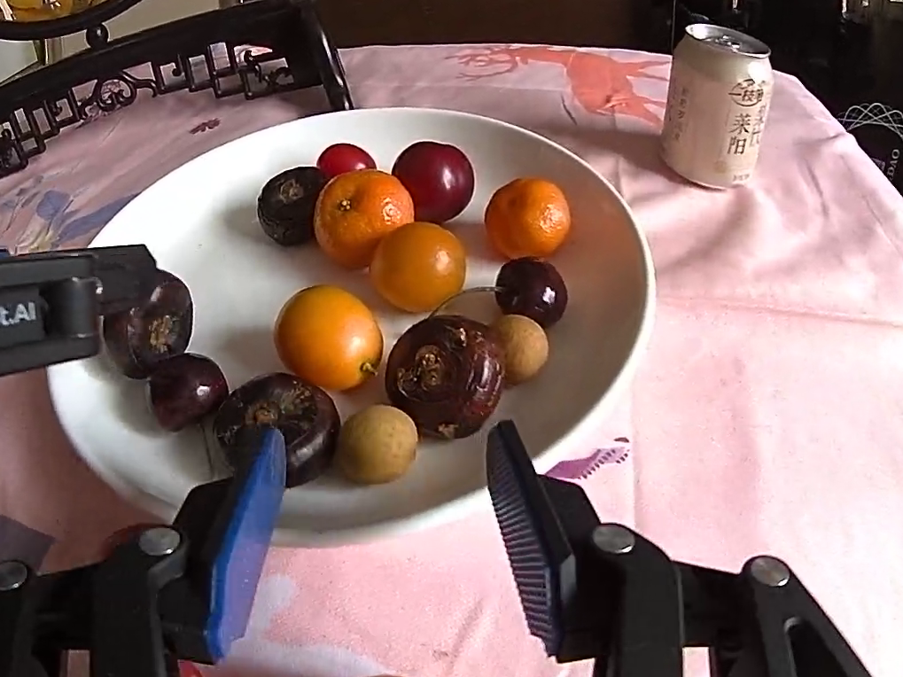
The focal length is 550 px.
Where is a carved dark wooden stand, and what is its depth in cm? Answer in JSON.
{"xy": [271, 45], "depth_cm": 40.2}
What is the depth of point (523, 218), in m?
0.224
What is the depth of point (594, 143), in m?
0.330
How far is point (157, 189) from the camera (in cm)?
27.9
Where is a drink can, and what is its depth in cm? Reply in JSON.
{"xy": [719, 81], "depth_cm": 24.2}
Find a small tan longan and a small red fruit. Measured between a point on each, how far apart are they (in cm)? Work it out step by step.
Small tan longan: at (522, 338), depth ≈ 18.0 cm
Small red fruit: at (439, 174), depth ≈ 24.6 cm
Difference across the image ≈ 7.4 cm
Depth difference = 24.6 − 18.0 = 6.6 cm
Straight-line distance = √(difference across the image² + depth difference²) = √(7.4² + 6.6²) = 9.9 cm
